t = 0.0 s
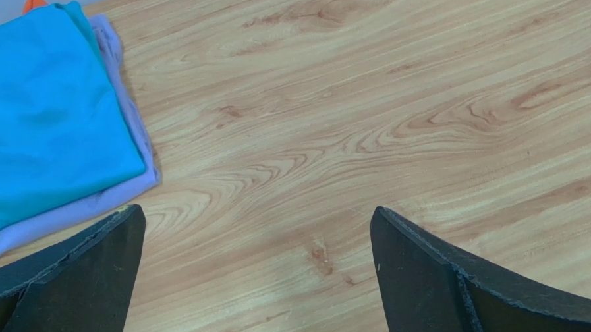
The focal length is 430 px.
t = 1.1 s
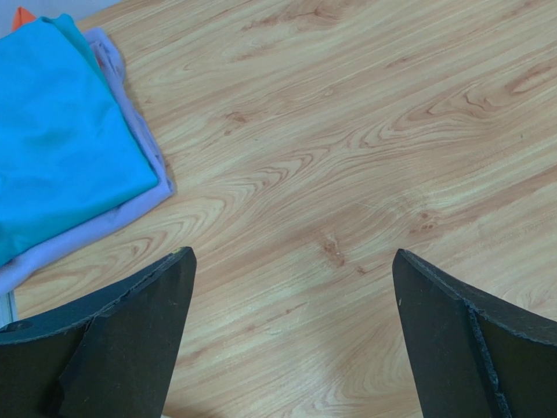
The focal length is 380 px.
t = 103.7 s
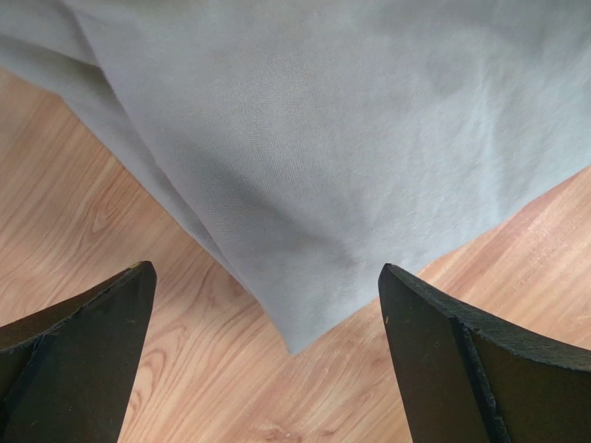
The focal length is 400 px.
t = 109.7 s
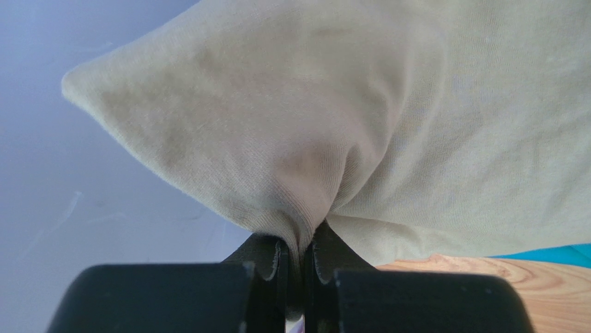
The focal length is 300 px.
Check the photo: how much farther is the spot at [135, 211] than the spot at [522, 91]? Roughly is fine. Roughly 4 cm.
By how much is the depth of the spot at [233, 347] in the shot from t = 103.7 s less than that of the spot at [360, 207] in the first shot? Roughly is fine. 19 cm.
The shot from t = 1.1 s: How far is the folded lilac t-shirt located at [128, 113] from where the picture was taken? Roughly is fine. Roughly 41 cm.
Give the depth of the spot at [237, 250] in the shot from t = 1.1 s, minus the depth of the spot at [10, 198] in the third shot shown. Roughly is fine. 22 cm.
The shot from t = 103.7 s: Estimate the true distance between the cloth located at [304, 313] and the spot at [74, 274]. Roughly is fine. Roughly 11 cm.
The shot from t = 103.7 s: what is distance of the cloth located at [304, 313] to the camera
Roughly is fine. Roughly 21 cm.
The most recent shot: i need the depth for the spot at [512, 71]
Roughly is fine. Roughly 15 cm.
